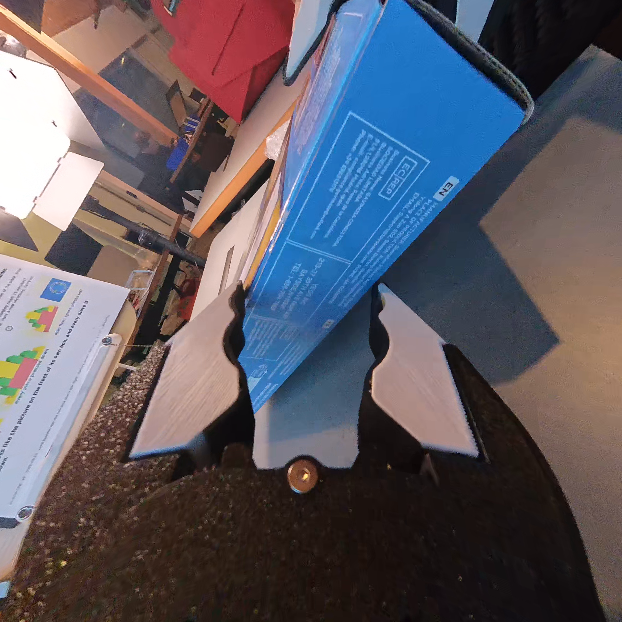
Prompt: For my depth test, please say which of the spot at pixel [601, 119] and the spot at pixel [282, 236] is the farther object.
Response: The spot at pixel [601, 119] is farther.

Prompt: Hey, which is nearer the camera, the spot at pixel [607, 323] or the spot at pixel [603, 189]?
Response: Should be the spot at pixel [607, 323].

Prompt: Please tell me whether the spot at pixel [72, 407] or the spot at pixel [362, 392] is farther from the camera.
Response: I think the spot at pixel [72, 407].

